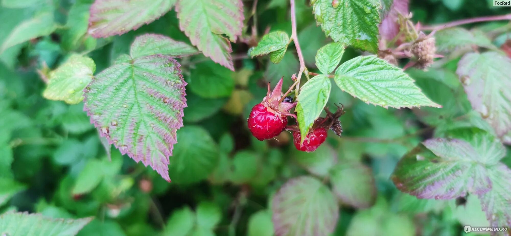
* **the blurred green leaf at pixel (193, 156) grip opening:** 41mm
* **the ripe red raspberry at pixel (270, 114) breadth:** 15mm
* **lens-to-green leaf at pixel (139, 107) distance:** 138mm
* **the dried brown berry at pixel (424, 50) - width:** 11mm
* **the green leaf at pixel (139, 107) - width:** 41mm
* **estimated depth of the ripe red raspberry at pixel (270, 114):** 132mm
